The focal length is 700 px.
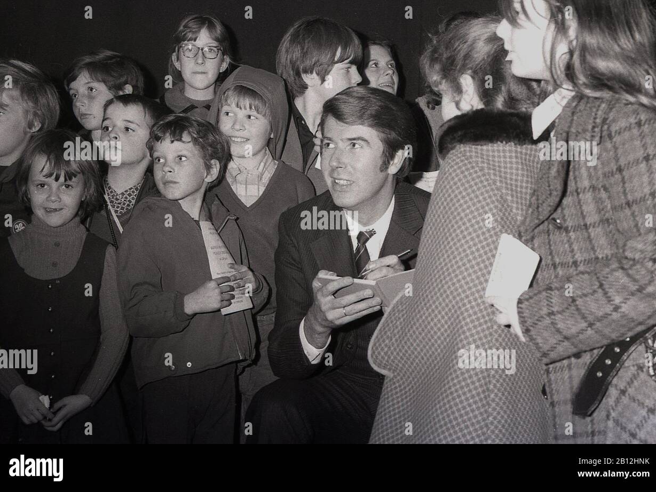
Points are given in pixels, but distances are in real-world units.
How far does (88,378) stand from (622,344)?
1744 millimetres

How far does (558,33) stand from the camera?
5.31 ft

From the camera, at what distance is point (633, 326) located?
1.41 m

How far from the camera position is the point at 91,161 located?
2502 mm

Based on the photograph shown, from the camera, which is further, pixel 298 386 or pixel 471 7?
pixel 471 7

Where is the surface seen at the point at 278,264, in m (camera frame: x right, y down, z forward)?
(-0.16, 0.06, 2.35)

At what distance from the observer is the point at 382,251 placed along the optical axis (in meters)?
2.27

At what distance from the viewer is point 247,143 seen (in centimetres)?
252

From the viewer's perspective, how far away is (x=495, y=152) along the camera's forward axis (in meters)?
1.55

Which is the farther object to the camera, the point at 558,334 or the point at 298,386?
the point at 298,386

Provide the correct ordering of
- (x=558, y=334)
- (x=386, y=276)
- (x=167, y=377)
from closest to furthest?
(x=558, y=334), (x=386, y=276), (x=167, y=377)

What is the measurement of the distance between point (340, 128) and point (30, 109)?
1206mm

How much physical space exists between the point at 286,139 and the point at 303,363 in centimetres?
91

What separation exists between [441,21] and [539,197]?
4.82ft

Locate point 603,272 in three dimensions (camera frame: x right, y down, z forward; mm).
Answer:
(546, 52, 1391)

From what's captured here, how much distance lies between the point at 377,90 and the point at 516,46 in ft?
2.29

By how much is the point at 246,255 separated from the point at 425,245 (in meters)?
1.01

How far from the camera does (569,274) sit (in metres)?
1.47

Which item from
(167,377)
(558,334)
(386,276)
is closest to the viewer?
(558,334)

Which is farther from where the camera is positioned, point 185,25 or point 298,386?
point 185,25

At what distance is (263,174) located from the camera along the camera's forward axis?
2.53 m

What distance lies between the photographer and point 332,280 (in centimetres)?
203

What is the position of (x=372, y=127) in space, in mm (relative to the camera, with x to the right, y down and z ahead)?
(146, -387, 2285)
